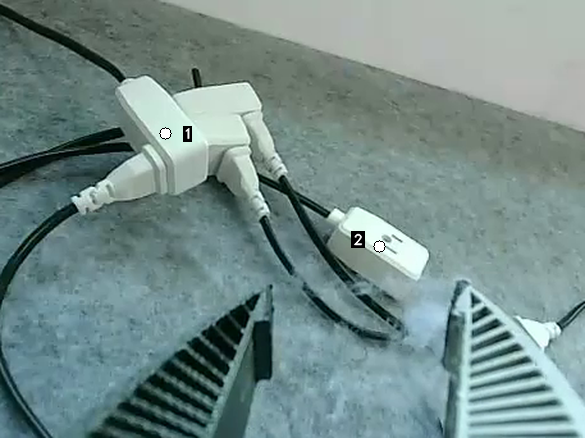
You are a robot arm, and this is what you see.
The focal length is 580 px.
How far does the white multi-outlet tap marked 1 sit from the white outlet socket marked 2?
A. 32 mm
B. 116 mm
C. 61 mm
B.

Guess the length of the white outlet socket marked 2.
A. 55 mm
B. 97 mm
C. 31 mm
A.

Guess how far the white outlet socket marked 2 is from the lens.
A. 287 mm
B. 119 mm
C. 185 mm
A.

